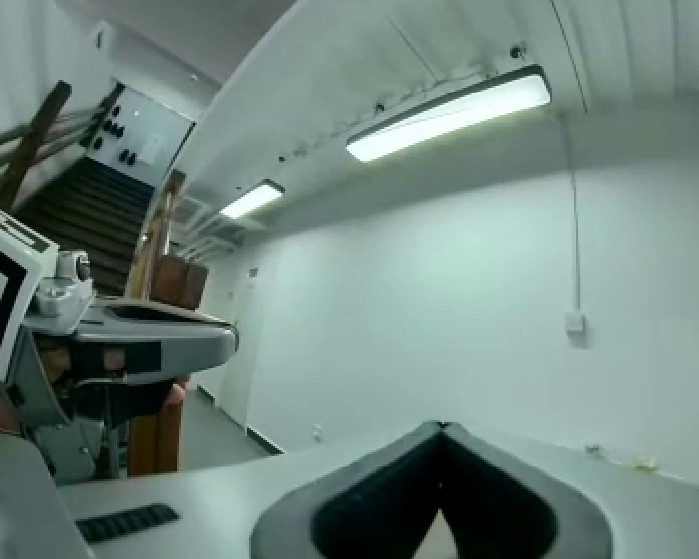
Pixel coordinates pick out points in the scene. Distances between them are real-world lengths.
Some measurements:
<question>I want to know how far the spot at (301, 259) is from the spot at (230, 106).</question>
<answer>Roughly 147.5 centimeters.</answer>
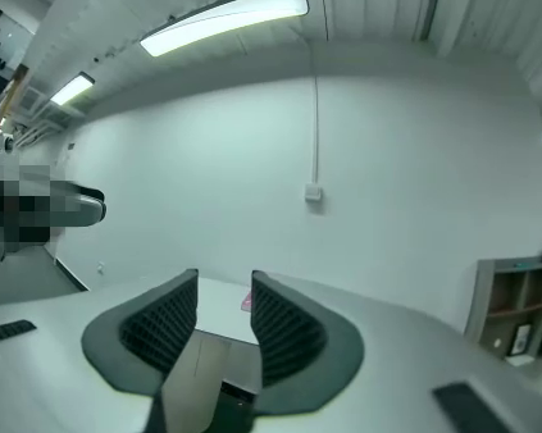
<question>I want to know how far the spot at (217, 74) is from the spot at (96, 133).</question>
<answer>Roughly 183.1 centimeters.</answer>
